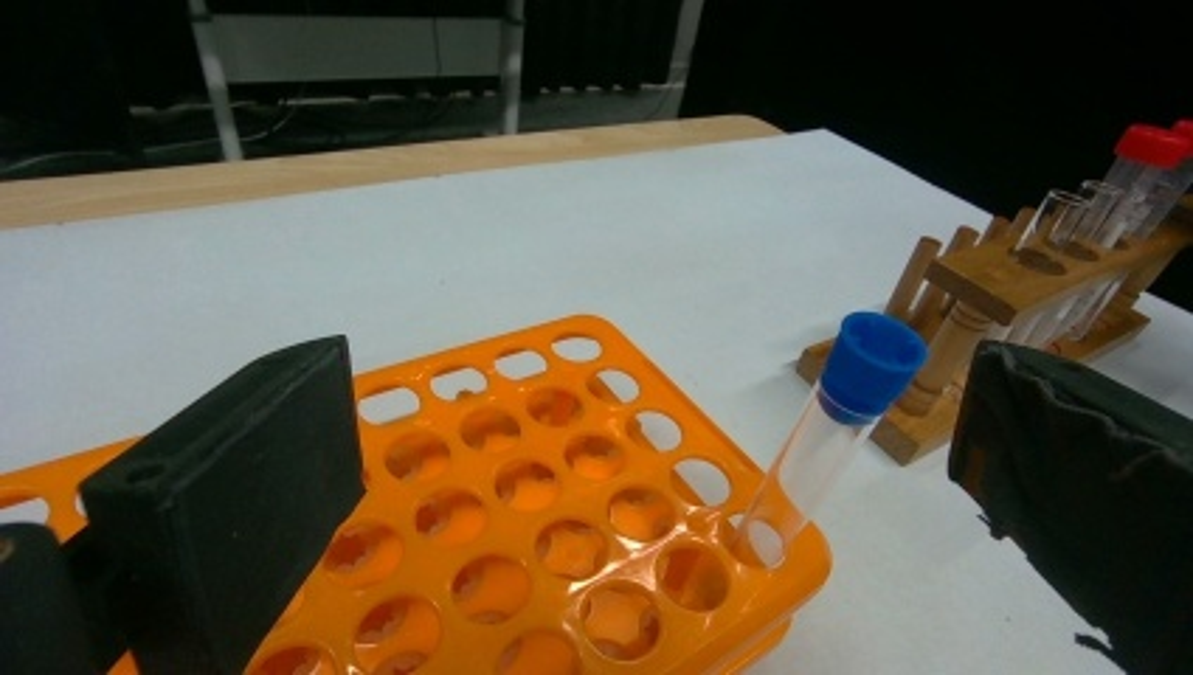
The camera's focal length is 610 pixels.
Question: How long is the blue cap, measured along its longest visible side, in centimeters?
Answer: 2.2 centimetres

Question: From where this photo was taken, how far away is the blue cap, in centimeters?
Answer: 11.6 centimetres

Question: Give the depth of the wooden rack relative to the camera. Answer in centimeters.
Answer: 22.0 centimetres

